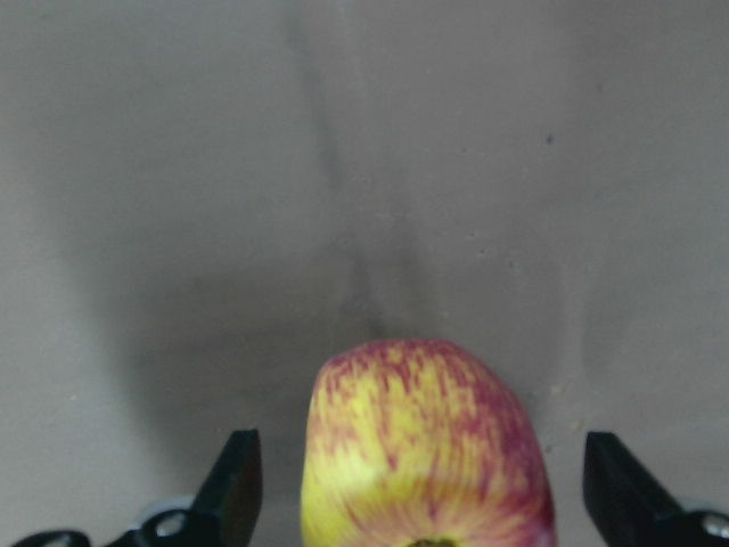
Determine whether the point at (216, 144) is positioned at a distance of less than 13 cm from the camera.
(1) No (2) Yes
(1) No
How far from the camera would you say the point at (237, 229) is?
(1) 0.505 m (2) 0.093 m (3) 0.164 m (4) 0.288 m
(3) 0.164 m
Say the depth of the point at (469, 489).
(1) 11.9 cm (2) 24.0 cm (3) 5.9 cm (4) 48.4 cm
(1) 11.9 cm
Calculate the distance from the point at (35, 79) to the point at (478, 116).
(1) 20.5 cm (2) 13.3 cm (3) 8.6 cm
(2) 13.3 cm
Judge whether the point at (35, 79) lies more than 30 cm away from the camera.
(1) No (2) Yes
(1) No
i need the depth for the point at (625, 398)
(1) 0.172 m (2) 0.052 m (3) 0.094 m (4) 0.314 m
(1) 0.172 m
